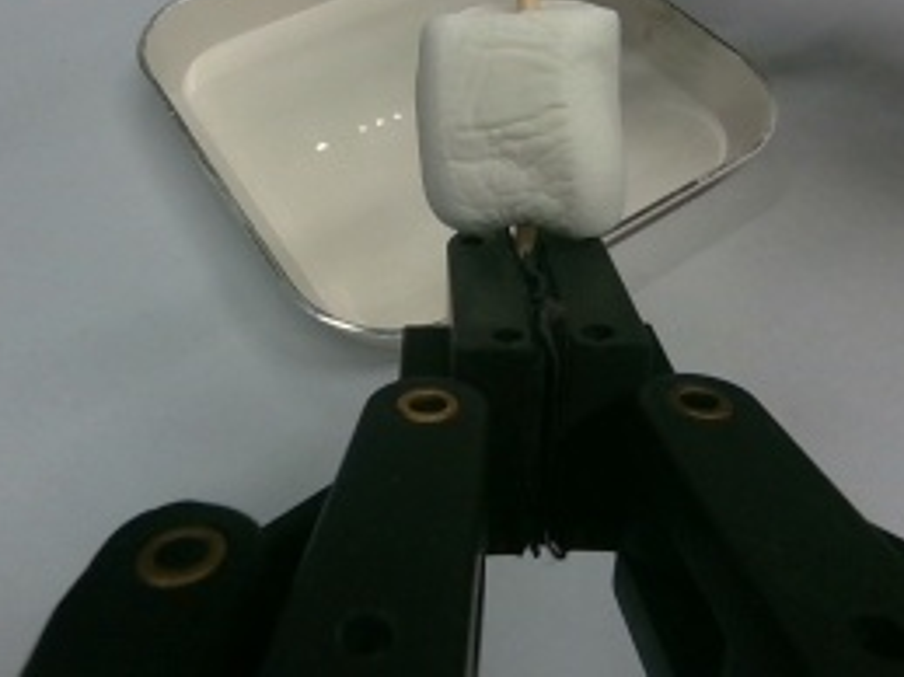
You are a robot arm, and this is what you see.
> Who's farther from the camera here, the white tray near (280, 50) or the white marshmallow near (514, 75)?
From the camera's viewpoint, the farther of the white tray near (280, 50) and the white marshmallow near (514, 75) is the white tray.
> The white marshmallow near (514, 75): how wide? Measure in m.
For the white marshmallow near (514, 75), the width is 0.026m.
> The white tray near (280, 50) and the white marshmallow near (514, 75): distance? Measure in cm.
A straight line from the white tray near (280, 50) to the white marshmallow near (514, 75) would be 17.7cm long.
